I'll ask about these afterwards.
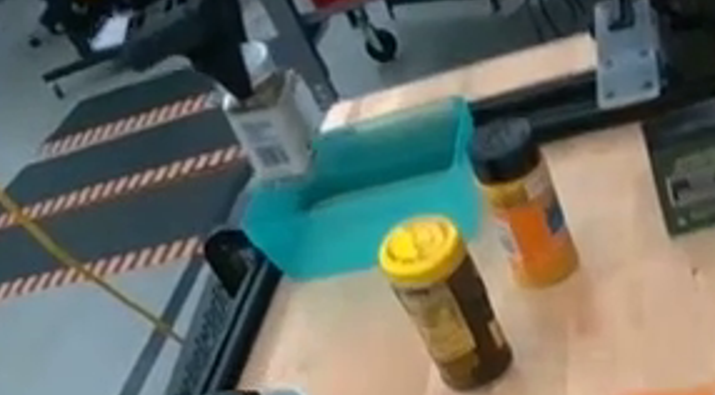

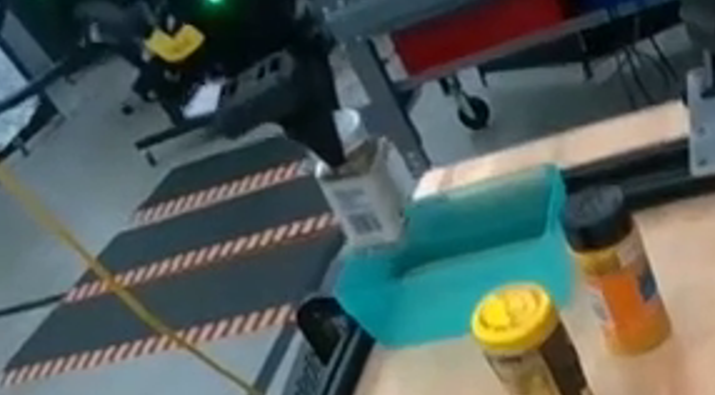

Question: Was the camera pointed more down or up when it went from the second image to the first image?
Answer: Down.

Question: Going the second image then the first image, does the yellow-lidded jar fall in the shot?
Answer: No.

